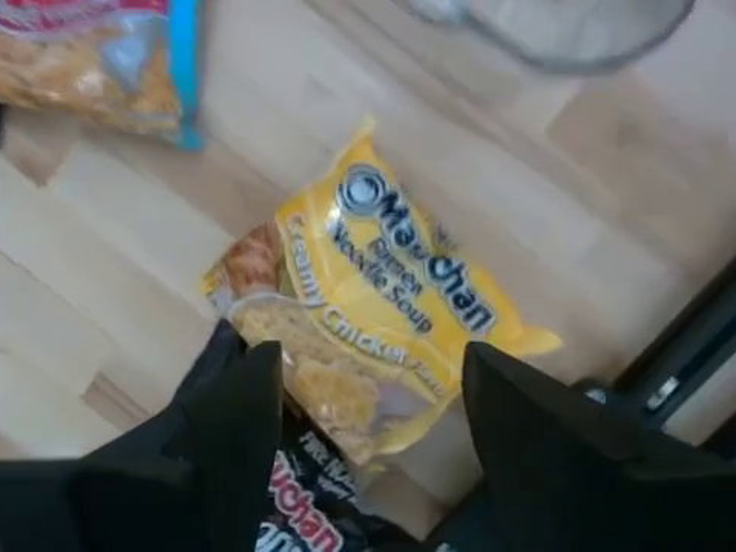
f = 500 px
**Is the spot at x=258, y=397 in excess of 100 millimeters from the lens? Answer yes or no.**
no

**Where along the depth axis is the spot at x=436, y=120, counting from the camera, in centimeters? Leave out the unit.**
23.2

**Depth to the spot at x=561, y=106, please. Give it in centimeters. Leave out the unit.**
22.7

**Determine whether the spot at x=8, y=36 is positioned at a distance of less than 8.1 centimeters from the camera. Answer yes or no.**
no

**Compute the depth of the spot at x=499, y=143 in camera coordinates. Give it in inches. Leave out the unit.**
9.1

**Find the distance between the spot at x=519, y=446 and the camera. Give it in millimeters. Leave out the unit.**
86

